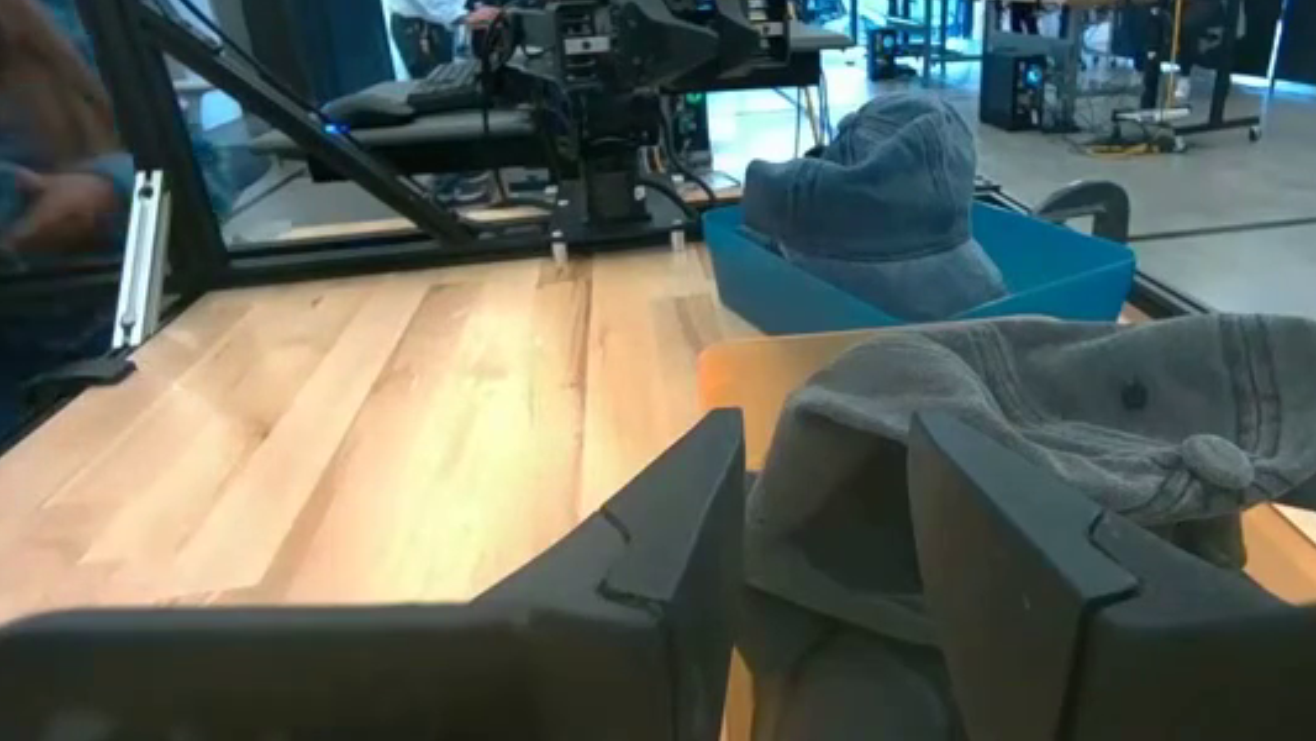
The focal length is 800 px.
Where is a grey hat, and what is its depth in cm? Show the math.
Location: (860, 206)
Opposite edges: (768, 239), (970, 194)
Span in pixels = sqrt((970 - 768)^2 + (239 - 194)^2) = 207 px
Physical span: about 12.7 cm
Depth = focal length * physical span / span in pixels = 800 * 12.7 / 207 = 49.1 cm
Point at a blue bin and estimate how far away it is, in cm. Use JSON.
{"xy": [1087, 277], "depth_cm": 45.9}
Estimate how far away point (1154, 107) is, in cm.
436.3
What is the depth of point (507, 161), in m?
1.036
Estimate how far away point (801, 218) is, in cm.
48.5
